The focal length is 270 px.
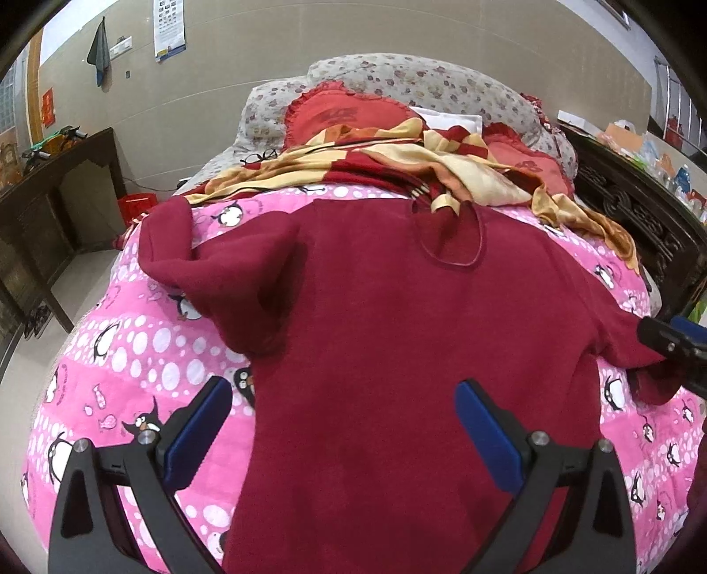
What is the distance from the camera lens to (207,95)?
86.8 centimetres

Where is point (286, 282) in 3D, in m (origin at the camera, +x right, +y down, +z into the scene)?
(-0.049, -0.017, 0.237)

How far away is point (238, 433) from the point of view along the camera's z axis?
0.575 feet

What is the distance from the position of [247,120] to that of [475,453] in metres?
1.006

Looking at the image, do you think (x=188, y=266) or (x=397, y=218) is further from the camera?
(x=397, y=218)

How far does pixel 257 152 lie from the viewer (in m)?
0.760

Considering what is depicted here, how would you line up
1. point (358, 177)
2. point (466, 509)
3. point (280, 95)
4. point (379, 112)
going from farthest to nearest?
1. point (280, 95)
2. point (379, 112)
3. point (358, 177)
4. point (466, 509)

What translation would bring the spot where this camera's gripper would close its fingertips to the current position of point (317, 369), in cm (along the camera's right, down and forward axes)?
(-1.8, 1.6, 6.8)

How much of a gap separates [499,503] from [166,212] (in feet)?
1.529

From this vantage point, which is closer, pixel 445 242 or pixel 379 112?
pixel 445 242

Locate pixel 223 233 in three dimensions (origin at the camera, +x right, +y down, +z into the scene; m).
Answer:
(-0.128, -0.074, 0.268)

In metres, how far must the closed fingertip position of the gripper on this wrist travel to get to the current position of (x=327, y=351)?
0.077

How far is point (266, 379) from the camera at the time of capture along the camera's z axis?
0.640 feet

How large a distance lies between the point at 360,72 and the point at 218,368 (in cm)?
92.3

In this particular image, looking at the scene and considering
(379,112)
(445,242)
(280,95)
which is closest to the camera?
(445,242)

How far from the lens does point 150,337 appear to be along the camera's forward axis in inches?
7.98

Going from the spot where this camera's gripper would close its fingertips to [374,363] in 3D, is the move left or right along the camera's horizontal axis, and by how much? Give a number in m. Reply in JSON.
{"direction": "right", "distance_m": 0.025}

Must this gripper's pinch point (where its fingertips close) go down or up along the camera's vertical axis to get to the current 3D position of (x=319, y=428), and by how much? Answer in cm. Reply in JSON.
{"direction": "down", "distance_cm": 5.6}

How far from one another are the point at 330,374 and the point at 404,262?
129 mm

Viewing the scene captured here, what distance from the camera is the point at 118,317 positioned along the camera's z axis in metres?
0.225

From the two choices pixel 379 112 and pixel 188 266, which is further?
pixel 379 112

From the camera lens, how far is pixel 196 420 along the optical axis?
0.077 metres

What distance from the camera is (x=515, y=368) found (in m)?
0.196

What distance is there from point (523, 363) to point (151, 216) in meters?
0.473

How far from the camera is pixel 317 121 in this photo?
61.9 cm

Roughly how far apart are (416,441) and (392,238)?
0.626 feet

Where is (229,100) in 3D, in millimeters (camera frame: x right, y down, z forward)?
(-510, -916, 901)
